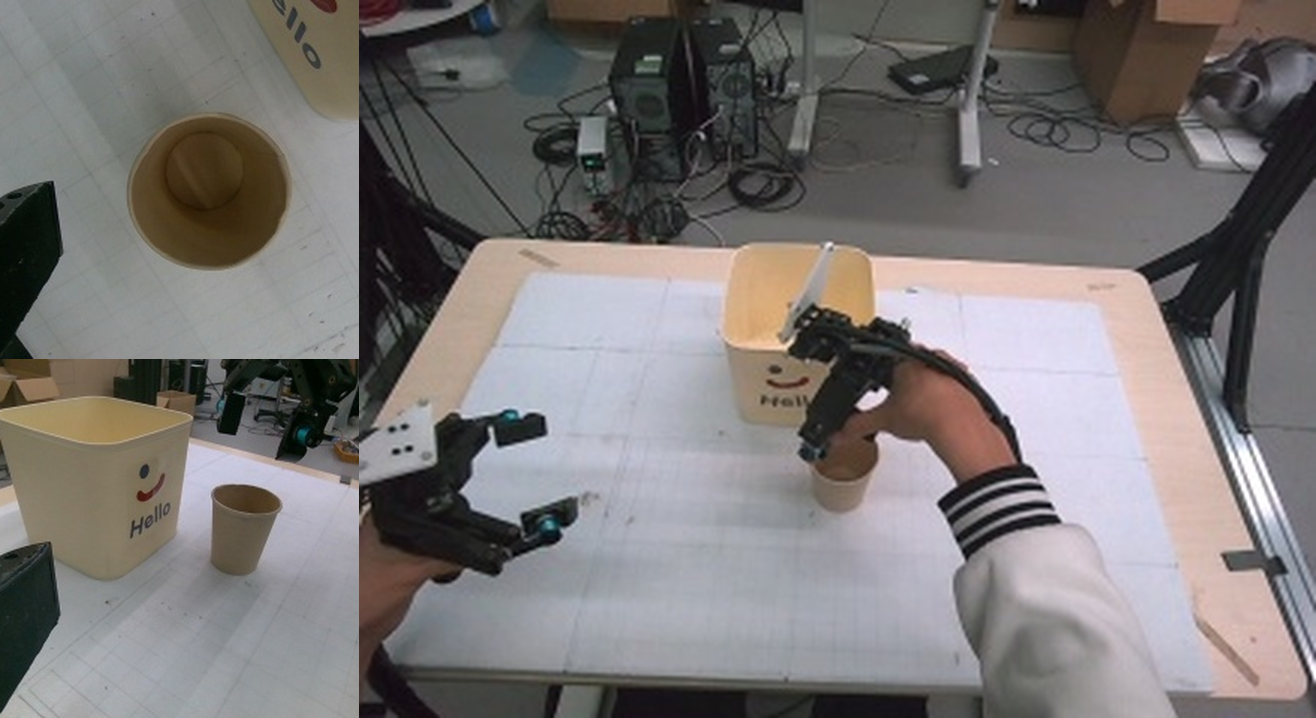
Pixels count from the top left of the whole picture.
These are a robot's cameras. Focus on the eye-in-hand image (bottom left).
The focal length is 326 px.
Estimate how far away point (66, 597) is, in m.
0.315
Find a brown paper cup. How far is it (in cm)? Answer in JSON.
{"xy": [244, 530], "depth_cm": 32.4}
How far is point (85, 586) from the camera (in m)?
0.330
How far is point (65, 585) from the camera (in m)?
0.329
